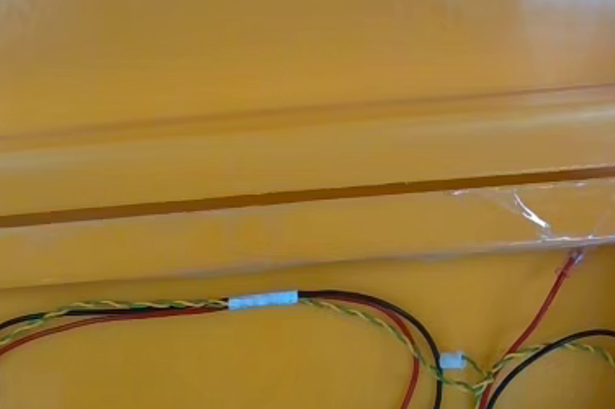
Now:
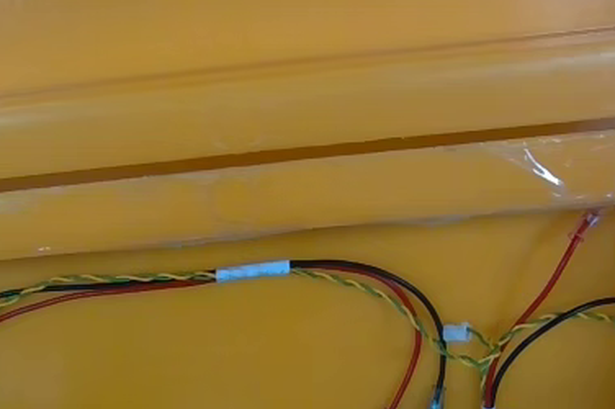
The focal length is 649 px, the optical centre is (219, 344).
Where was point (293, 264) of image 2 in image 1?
[301, 294]
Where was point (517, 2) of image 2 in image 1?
[508, 60]
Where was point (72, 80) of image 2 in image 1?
[100, 122]
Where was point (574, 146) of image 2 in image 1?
[559, 193]
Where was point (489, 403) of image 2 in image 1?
out of view
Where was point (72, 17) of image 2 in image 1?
[102, 64]
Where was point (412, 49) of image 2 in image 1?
[413, 100]
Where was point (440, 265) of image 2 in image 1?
[437, 297]
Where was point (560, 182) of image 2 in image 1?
[546, 225]
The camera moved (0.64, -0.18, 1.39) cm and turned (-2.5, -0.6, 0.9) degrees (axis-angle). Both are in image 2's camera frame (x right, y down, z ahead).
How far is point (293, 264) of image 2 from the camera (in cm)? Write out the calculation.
Match in image 1: (301, 294)
Lens distortion: small
Corrected for the turn = (301, 294) rotated by (2.5, 0.6, -0.9) degrees = (307, 264)
Shift in x = 307 − 293 = 14 px
Pixels from centre = 307 − 219 = 88 px
Depth = (focal length × move right − pixels from centre × move ahead) / shift = (649 × 0.64 − 88 × 1.39) / 14 = (415.36 − 122.32) / 14 = 293.04 / 14 = 20.9 cm
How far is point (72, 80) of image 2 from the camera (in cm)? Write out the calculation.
Match in image 1: (100, 122)
Lens distortion: small
Corrected for the turn = (100, 122) rotated by (2.5, 0.6, -0.9) degrees = (101, 92)
Shift in x = 101 − 72 = 29 px
Pixels from centre = 101 − 219 = -118 px
Depth = (focal length × move right − pixels from centre × move ahead) / shift = (649 × 0.64 − (-118) × 1.39) / 29 = (415.36 − (-164.02)) / 29 = 579.38 / 29 = 20.0 cm
